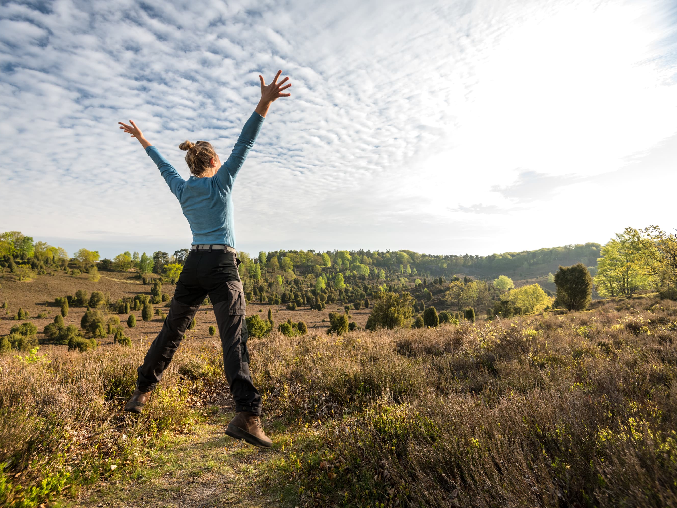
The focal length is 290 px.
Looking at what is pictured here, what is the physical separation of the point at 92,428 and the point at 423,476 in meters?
2.98

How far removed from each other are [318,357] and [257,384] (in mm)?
1307

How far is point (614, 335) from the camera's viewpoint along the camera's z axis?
6704mm

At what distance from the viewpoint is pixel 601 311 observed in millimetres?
17179

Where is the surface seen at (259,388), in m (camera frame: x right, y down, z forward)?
(-1.35, 2.26, 4.78)

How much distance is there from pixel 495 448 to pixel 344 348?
16.2ft

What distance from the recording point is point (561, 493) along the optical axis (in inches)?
66.3

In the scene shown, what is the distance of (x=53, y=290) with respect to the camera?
43328 mm

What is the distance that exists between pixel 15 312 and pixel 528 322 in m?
50.4

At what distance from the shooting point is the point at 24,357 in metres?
3.80

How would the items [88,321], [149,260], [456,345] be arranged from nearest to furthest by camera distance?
1. [456,345]
2. [88,321]
3. [149,260]

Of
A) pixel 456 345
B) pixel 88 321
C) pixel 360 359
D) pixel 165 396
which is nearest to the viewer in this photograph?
pixel 165 396

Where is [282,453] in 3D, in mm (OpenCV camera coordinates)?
(-596, 2086, 2989)

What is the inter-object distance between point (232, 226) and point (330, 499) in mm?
2450

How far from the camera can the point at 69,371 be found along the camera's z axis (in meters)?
3.57

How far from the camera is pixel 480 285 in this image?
6230 centimetres

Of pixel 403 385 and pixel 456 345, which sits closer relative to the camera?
pixel 403 385

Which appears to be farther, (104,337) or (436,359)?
(104,337)

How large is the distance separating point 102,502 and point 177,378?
7.11ft

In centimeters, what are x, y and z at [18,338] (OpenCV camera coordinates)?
(-2243, 594, 1906)

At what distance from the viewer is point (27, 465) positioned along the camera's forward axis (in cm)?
202

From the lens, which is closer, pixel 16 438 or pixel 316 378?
pixel 16 438

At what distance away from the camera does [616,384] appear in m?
3.16
